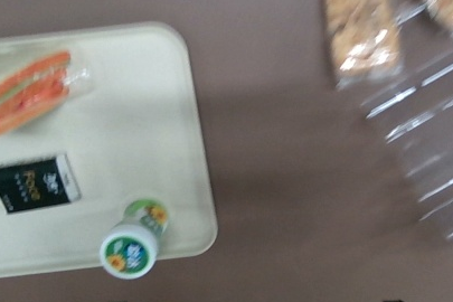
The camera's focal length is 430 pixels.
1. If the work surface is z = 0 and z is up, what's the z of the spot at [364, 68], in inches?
about 2.3 inches
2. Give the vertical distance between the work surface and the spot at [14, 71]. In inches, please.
about 2.5 inches
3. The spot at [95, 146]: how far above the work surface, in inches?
about 0.0 inches
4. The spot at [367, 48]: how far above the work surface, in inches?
about 2.2 inches
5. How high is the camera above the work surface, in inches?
about 18.5 inches
